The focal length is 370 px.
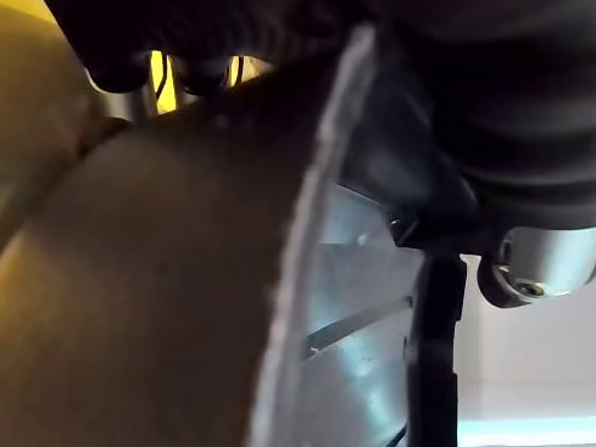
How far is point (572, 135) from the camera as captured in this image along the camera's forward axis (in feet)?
0.225

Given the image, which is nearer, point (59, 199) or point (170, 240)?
point (170, 240)

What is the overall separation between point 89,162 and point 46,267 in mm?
30

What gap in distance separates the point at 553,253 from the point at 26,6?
14.4 centimetres

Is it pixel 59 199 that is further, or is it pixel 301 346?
pixel 59 199

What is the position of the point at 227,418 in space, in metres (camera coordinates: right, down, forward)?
(-0.012, 0.032, 0.058)

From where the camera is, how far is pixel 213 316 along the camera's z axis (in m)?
0.064

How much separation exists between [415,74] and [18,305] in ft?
0.343

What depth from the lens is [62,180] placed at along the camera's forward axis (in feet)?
0.339

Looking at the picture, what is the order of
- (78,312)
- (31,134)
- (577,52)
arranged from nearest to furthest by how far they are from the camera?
(577,52), (78,312), (31,134)

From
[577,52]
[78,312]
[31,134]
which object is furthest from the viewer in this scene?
[31,134]

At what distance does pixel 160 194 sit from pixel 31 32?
0.037 meters

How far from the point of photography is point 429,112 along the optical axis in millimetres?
73

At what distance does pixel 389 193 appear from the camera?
0.091 metres

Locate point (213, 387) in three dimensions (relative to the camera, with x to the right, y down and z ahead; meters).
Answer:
(-0.014, 0.028, 0.060)

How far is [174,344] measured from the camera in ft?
0.220

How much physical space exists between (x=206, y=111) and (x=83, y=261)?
46 mm

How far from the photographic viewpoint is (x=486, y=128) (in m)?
0.070

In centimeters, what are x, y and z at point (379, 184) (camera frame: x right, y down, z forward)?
(1.9, -0.9, 8.6)

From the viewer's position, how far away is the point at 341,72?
6.8cm

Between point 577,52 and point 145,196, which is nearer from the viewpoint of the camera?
point 577,52

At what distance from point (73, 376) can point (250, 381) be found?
4.4cm

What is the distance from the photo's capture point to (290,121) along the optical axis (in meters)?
0.071
